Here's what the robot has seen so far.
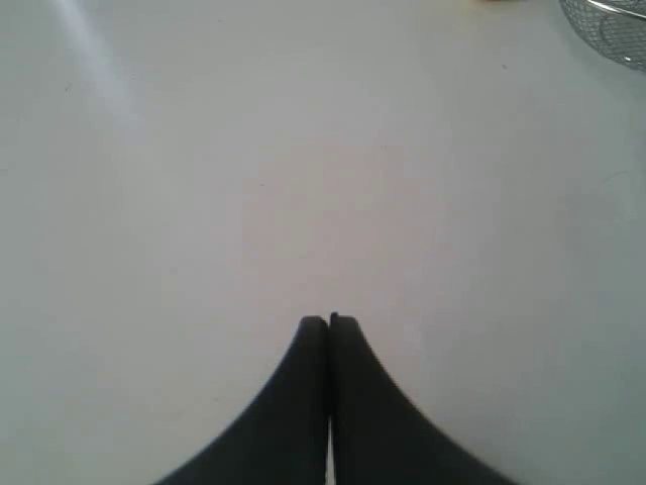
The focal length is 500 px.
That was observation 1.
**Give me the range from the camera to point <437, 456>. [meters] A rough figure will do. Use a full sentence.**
Measured from the camera, point <437, 456> is 0.06 m away.

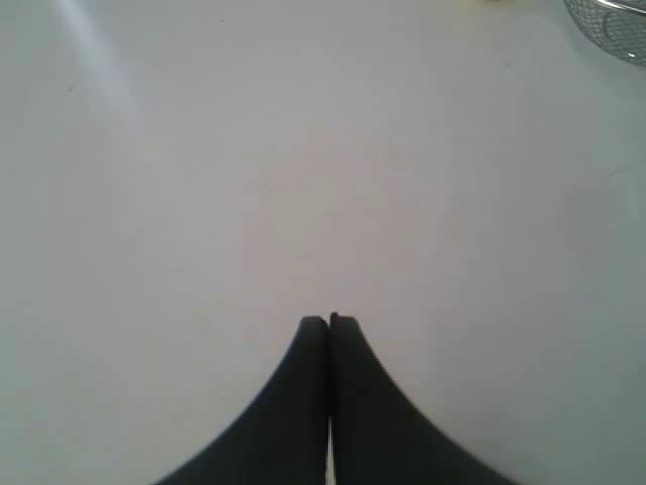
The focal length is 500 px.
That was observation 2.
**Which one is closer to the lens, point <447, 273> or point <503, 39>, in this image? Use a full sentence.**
Of point <447, 273> and point <503, 39>, the lower depth value goes to point <447, 273>.

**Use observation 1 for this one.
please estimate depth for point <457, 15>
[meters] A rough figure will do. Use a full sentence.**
Point <457, 15> is at a depth of 0.43 m.

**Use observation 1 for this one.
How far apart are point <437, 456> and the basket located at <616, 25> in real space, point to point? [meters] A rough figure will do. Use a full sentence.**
Point <437, 456> and the basket located at <616, 25> sit about 0.38 m from each other.

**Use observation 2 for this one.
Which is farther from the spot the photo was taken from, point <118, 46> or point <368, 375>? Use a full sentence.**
Between point <118, 46> and point <368, 375>, the one lying at greater depth is point <118, 46>.

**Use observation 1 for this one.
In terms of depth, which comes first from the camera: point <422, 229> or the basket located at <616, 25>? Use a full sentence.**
Depth-wise, of point <422, 229> and the basket located at <616, 25>, the nearer is point <422, 229>.

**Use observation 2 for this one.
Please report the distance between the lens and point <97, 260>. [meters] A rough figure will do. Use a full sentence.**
The camera sees point <97, 260> at a depth of 0.30 m.

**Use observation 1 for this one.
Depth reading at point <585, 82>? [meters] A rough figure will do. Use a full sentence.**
The depth of point <585, 82> is 0.35 m.

